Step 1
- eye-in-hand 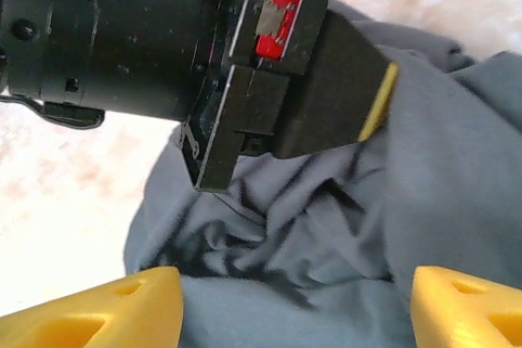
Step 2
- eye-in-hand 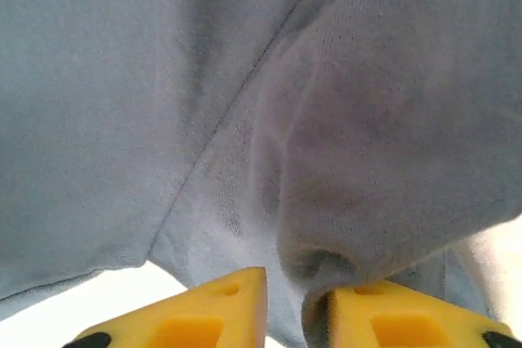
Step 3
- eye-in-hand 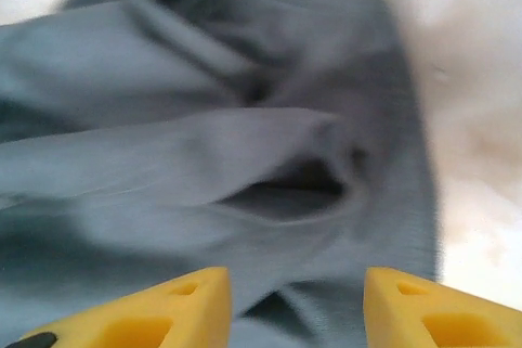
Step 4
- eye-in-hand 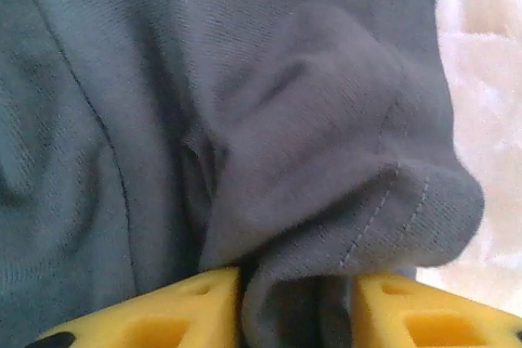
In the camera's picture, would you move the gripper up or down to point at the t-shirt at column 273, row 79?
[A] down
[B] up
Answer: [B]
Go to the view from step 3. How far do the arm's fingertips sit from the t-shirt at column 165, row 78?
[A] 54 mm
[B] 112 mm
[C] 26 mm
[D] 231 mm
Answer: [B]
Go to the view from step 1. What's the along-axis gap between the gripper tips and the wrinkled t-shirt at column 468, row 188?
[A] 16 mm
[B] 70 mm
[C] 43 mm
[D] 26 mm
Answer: [B]
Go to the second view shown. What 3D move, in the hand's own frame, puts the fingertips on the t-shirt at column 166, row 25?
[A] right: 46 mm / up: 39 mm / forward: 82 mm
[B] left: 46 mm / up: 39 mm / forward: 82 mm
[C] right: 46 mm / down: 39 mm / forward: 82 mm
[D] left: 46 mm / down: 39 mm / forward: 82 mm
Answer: [B]
